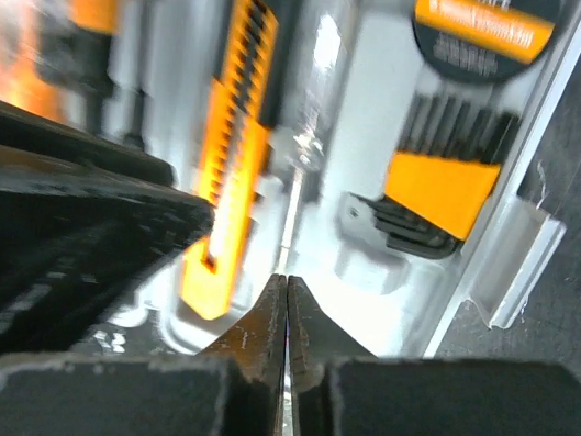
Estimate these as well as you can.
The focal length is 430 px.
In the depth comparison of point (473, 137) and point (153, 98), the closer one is point (473, 137).
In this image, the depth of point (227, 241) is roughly 7.1 inches.
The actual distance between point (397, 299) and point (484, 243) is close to 1.9 inches.
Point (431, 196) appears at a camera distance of 6.1 inches.
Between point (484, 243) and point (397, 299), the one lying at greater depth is point (397, 299).
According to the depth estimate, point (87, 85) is 7.2 inches from the camera.
